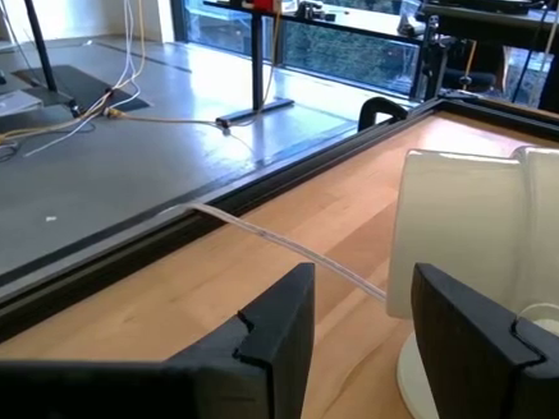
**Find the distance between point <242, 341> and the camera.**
Estimated at 6.5 cm.

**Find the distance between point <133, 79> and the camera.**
Estimated at 398.3 cm.

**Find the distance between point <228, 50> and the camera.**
Estimated at 492.4 cm.

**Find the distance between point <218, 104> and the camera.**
Estimated at 352.2 cm.

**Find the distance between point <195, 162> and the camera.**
Estimated at 259.4 cm.

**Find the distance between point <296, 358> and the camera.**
Estimated at 7.4 cm.

